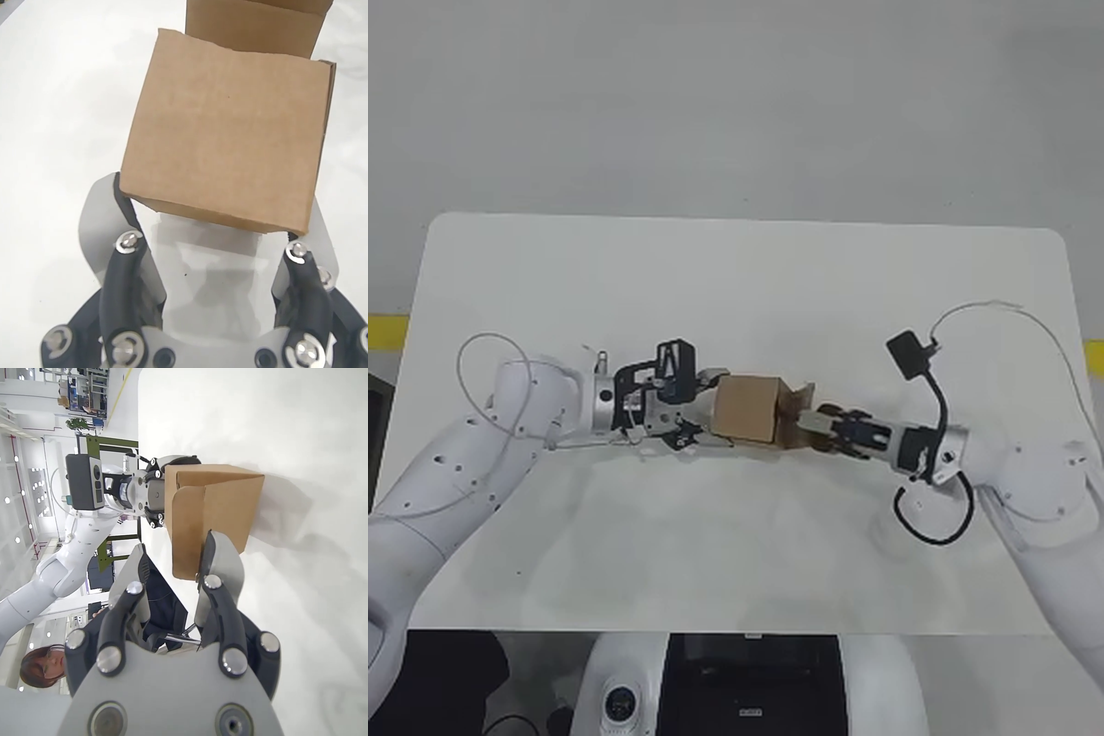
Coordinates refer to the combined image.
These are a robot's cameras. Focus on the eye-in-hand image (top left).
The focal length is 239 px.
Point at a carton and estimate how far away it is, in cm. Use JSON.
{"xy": [228, 135], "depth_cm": 9.7}
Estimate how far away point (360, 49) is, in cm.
28.8
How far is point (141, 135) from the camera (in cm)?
9.7
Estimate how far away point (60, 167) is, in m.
0.197
